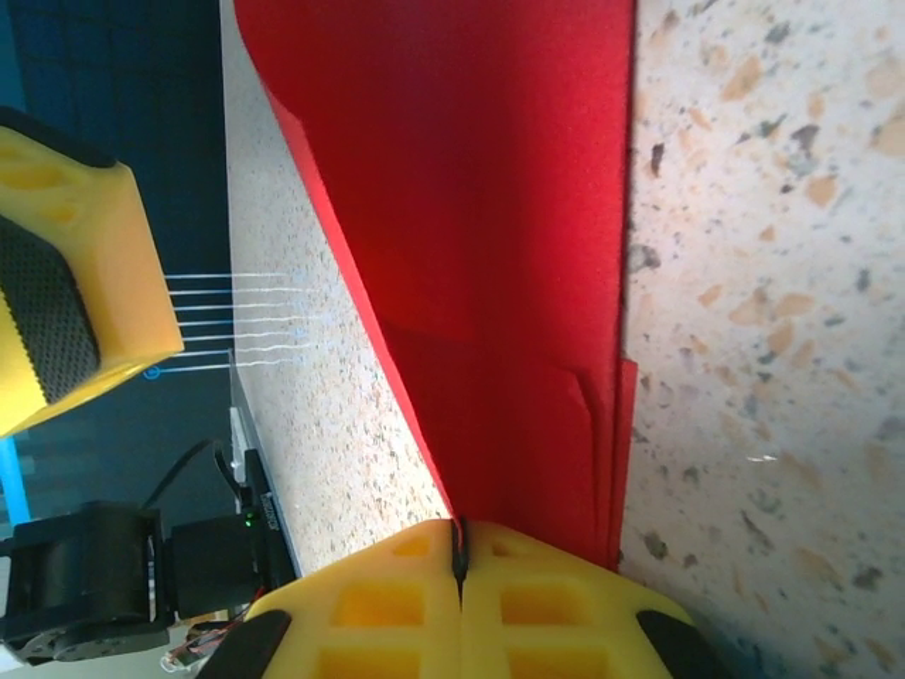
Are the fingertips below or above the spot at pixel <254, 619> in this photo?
Above
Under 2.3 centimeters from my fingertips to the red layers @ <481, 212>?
No
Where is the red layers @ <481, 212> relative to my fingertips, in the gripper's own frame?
Right by 0.3 centimeters, up by 5.3 centimeters, forward by 1.7 centimeters
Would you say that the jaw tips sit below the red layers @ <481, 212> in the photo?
Yes
